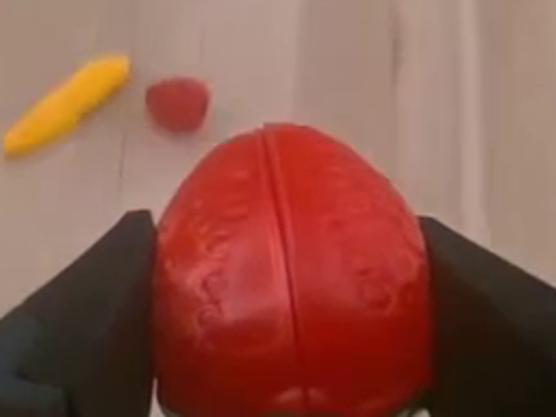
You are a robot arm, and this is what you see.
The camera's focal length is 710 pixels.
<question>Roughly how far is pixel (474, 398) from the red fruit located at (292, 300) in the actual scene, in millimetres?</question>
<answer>Approx. 23 millimetres.</answer>
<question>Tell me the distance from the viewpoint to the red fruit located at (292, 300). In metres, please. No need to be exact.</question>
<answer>Approx. 0.08 metres.</answer>
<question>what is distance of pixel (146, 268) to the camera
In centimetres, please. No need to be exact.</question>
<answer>Approx. 9 centimetres.</answer>
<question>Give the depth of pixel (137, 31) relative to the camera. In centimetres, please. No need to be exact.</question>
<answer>Approx. 32 centimetres.</answer>
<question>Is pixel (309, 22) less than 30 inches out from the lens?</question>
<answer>Yes.</answer>
